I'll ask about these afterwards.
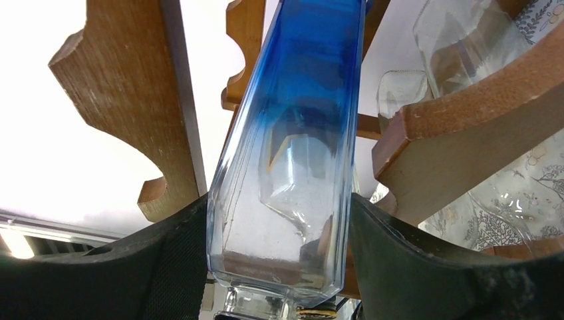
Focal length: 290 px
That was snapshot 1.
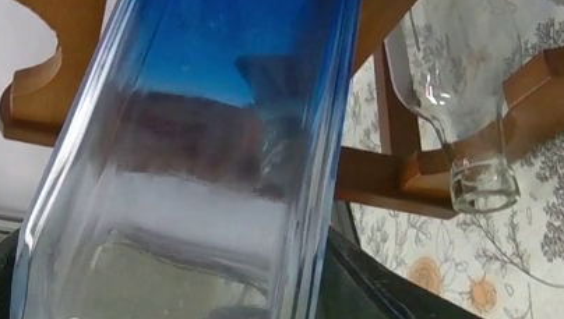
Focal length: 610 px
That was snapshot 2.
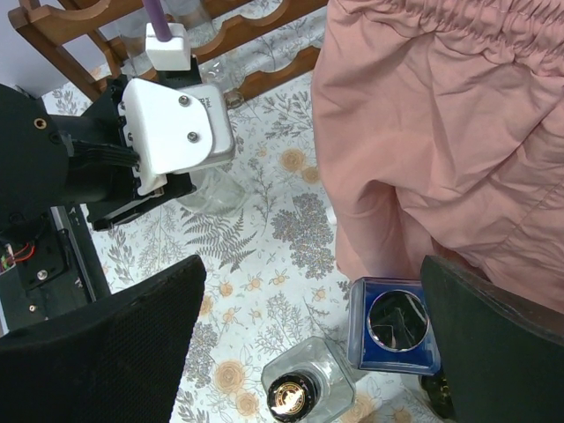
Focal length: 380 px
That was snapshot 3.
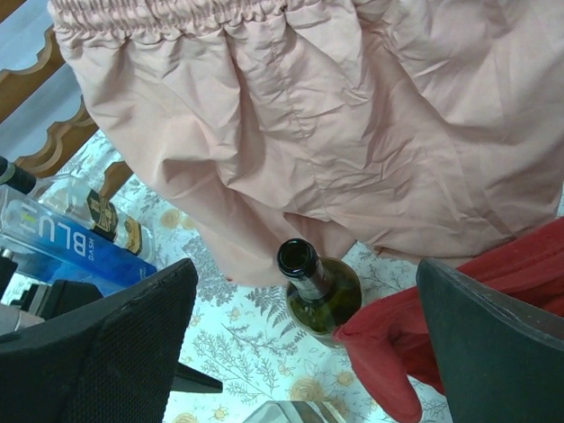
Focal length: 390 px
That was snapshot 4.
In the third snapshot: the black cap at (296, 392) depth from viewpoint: 0.23 m.
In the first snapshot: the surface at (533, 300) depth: 0.04 m.
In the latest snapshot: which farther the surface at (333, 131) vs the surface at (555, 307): The surface at (555, 307).
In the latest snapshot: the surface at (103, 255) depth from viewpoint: 0.53 m.
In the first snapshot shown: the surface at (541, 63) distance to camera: 0.07 m.
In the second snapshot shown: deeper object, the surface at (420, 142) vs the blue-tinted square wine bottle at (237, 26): The surface at (420, 142).
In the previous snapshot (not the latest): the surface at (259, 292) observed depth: 0.55 m.
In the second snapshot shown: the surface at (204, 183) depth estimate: 0.12 m.
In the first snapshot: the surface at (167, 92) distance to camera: 0.09 m.
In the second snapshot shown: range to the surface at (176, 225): 0.12 m.
